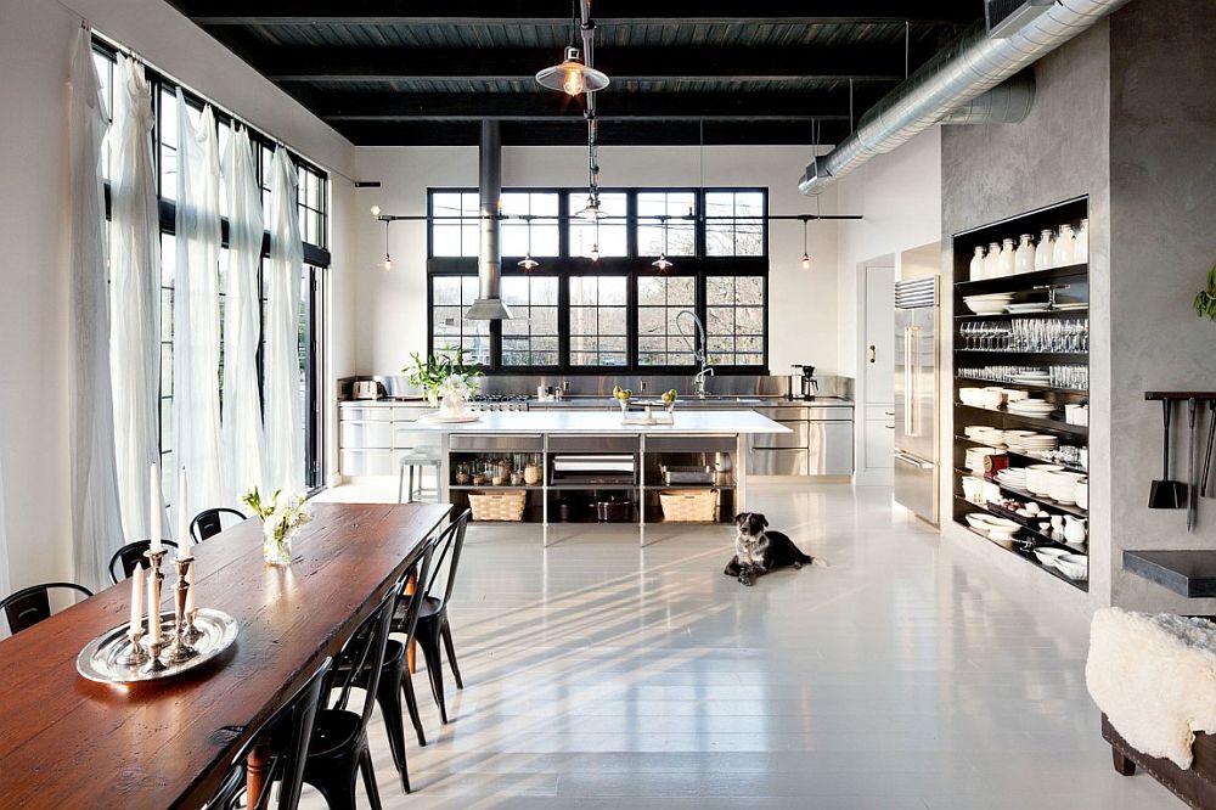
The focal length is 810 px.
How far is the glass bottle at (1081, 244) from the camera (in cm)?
464.5
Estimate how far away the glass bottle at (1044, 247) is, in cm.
503.1
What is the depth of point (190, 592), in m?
2.113
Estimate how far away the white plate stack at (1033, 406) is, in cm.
522.5
